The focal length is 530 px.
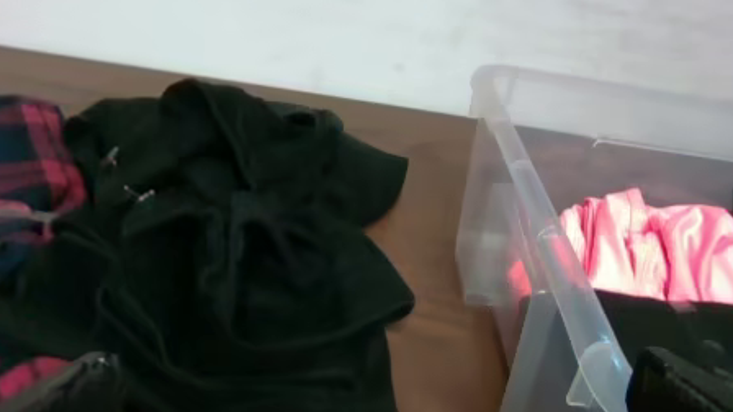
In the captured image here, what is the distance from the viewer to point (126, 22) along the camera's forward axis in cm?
57.4

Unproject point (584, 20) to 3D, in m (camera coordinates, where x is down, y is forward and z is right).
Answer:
(-0.194, 0.549, 0.228)

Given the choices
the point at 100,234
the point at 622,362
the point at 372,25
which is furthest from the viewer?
the point at 372,25

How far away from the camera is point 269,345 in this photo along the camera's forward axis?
26.7 centimetres

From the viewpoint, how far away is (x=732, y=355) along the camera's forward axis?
10.55 inches

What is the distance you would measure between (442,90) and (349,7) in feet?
0.458

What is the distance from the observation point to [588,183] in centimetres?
38.5

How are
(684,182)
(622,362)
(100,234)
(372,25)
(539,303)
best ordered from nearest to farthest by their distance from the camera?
1. (622,362)
2. (539,303)
3. (100,234)
4. (684,182)
5. (372,25)

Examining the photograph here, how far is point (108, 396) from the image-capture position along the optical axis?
0.089m

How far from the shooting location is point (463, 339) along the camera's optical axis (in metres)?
0.332

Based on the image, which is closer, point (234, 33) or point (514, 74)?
point (514, 74)

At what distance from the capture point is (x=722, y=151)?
14.82 inches

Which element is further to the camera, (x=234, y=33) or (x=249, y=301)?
(x=234, y=33)

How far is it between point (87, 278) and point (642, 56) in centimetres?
56.9

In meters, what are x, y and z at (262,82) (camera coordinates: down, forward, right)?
(-0.142, 0.607, -0.120)

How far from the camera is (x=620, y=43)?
1.838ft

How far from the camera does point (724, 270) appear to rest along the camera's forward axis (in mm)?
324

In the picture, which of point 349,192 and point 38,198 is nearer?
point 38,198

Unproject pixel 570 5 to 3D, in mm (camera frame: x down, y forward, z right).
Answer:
(-207, 541, 210)

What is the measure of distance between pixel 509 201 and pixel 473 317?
0.427ft

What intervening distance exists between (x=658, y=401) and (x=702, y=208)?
329mm

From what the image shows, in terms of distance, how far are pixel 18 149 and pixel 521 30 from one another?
471 mm

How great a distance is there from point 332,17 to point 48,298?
16.47 inches
